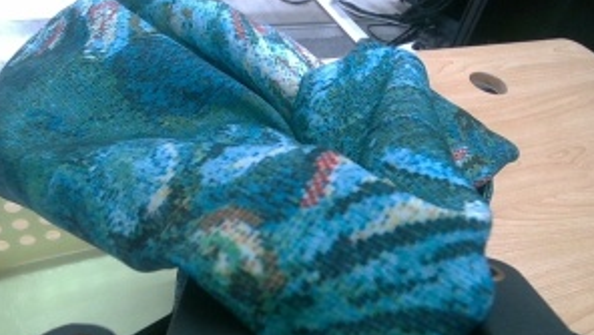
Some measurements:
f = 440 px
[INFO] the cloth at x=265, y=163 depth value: 70 mm
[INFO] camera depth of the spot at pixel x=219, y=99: 90 mm
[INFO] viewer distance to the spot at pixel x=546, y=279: 346 mm
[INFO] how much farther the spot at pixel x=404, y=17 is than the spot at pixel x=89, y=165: 1962 mm
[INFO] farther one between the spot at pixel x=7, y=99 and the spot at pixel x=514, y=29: the spot at pixel x=514, y=29
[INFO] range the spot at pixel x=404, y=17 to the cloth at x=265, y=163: 2147 mm
